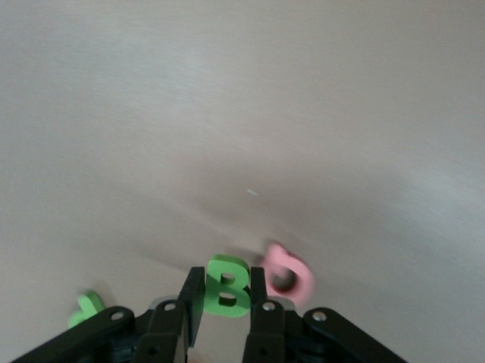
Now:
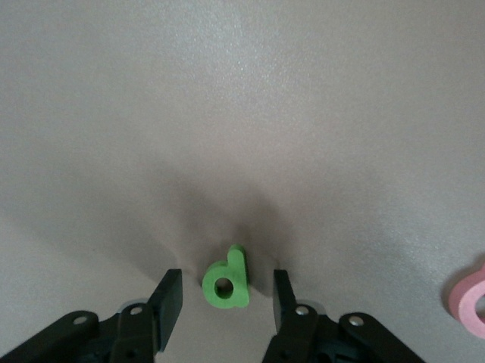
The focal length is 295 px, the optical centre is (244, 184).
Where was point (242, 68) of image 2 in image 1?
[37, 160]
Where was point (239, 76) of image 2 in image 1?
[37, 167]
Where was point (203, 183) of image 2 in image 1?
[44, 251]
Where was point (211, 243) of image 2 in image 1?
[69, 293]
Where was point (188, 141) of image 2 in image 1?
[21, 224]
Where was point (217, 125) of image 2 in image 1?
[37, 206]
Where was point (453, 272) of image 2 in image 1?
[249, 259]
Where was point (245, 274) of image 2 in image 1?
[95, 310]
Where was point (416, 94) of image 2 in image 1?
[163, 138]
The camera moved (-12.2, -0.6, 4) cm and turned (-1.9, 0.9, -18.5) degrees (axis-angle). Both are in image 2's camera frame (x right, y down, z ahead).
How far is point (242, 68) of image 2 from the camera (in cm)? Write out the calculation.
In image 1: (37, 160)
Lens distortion: small
With the camera's turn undone = (37, 160) rotated by (1.9, -0.9, 18.5) degrees = (49, 84)
Disparity in x = 49 - 242 = -193 px
Pixels from centre = 49 - 244 = -195 px
Depth = (focal length * move right - pixels from centre * move ahead) / disparity = (295 * (-12.2) - (-195) * 4) / (-193) = (-3599 - (-780)) / (-193) = -2819 / (-193) = 14.6 cm
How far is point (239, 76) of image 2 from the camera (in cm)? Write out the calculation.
In image 1: (37, 167)
Lens distortion: small
With the camera's turn undone = (37, 167) rotated by (1.9, -0.9, 18.5) degrees = (47, 90)
Disparity in x = 47 - 239 = -192 px
Pixels from centre = 47 - 244 = -197 px
Depth = (focal length * move right - pixels from centre * move ahead) / disparity = (295 * (-12.2) - (-197) * 4) / (-192) = (-3599 - (-788)) / (-192) = -2811 / (-192) = 14.6 cm
